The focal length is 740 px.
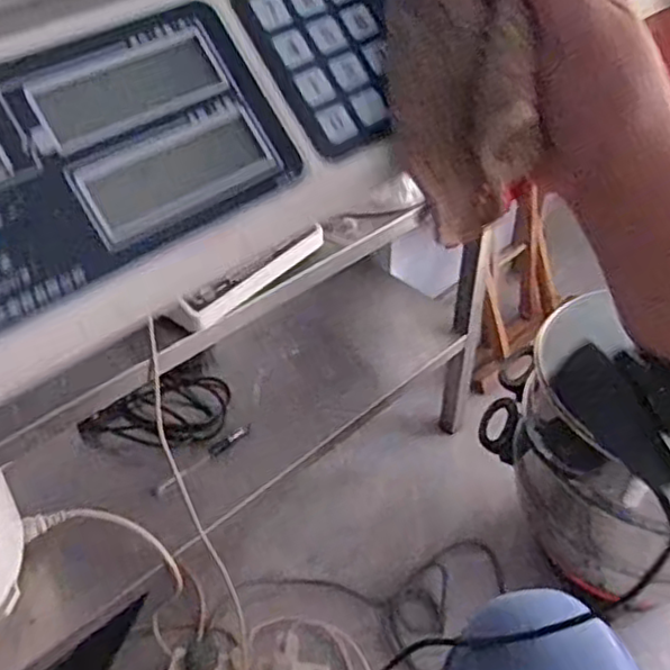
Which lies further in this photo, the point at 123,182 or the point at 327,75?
the point at 327,75

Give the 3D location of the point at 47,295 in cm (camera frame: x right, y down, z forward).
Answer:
(-9.0, -1.3, 23.1)

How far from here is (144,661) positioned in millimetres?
989

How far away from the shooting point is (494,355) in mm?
1410

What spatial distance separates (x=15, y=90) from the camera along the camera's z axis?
23.6cm

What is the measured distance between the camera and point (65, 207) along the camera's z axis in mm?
237

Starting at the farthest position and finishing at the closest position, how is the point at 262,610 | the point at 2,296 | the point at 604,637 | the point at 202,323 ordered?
1. the point at 262,610
2. the point at 202,323
3. the point at 604,637
4. the point at 2,296

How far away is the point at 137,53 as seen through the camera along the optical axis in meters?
0.257

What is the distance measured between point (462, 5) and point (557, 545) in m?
0.867

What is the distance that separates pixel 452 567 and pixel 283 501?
0.261 meters

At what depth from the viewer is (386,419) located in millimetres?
1277

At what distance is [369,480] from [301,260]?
549 mm

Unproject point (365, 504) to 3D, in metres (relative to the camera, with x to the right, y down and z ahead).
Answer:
(0.049, 0.265, 1.211)

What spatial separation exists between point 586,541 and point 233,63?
33.24 inches

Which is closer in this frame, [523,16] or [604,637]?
[523,16]

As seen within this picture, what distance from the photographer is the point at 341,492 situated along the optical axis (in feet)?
3.932

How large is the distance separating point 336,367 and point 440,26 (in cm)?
87.2

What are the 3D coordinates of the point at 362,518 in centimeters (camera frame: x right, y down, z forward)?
(4.3, 28.4, 119.7)

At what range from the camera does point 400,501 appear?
1.238 meters

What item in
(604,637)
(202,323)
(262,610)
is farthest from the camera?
(262,610)

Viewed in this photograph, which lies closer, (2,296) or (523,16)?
(2,296)

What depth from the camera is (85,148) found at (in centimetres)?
24.4

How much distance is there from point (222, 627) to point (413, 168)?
2.811 ft
